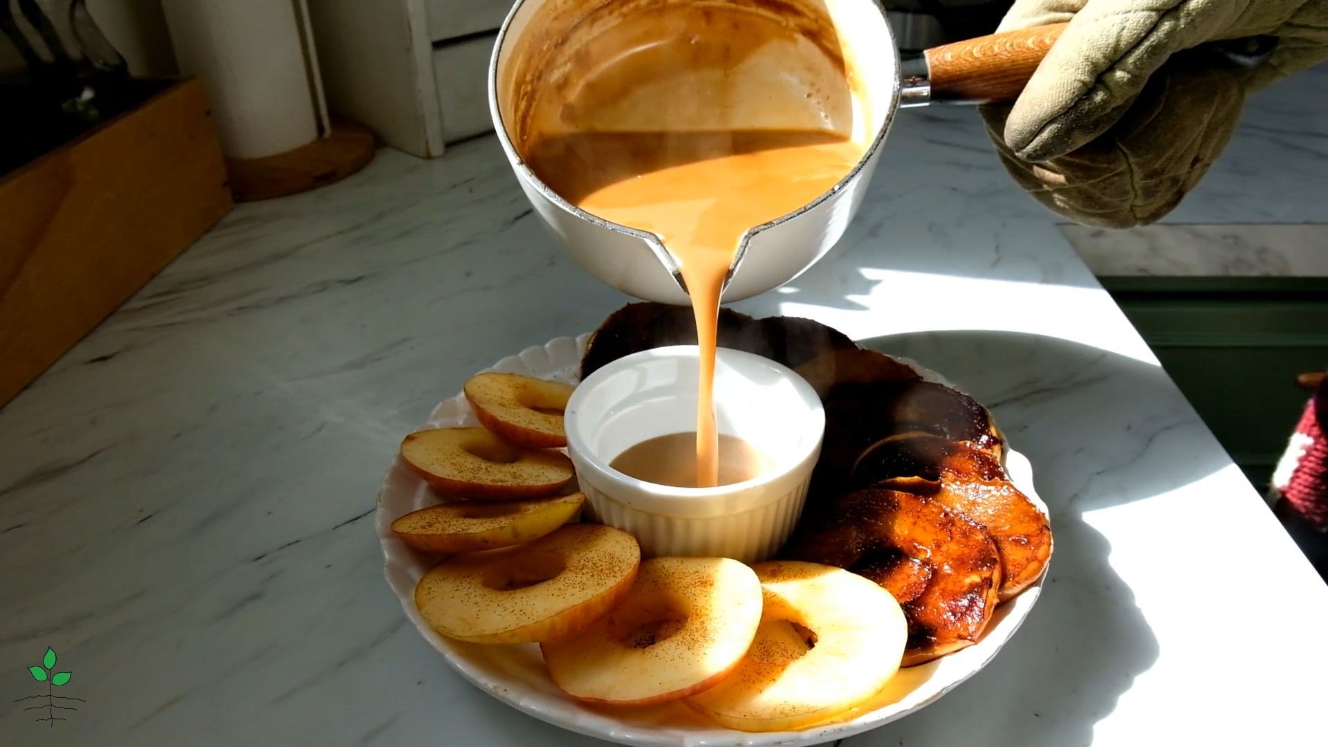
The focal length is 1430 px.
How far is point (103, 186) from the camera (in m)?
0.638
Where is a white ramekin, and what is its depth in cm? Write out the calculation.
Position in the image: (672, 409)
Opposite edges: (566, 425), (810, 471)
Size in the image = √((810 - 566)² + (471 - 425)²) = 248 px
Physical size ≈ 9.1 cm
Depth = focal length × physical size / size in the image = 1430 × 9.1 / 248 = 52.5 cm
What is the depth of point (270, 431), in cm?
57.9
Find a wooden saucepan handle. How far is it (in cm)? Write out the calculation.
Position in the image: (988, 66)
Opposite edges: (931, 84), (1064, 30)
Size in the image = √((1064 - 931)² + (84 - 30)²) = 144 px
Physical size ≈ 5.0 cm
Depth = focal length × physical size / size in the image = 1430 × 5.0 / 144 = 49.7 cm
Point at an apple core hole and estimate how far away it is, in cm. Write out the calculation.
Position in the image: (525, 570)
Opposite edges: (481, 582), (566, 560)
Size in the image = √((566 - 481)² + (582 - 560)²) = 88 px
Physical size ≈ 2.9 cm
Depth = focal length × physical size / size in the image = 1430 × 2.9 / 88 = 47.1 cm
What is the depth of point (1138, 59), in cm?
47.6
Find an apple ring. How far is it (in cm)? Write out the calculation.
Position in the image: (531, 585)
Opposite edges: (420, 611), (640, 559)
Size in the image = √((640 - 420)² + (611 - 559)²) = 226 px
Physical size ≈ 7.2 cm
Depth = focal length × physical size / size in the image = 1430 × 7.2 / 226 = 45.6 cm
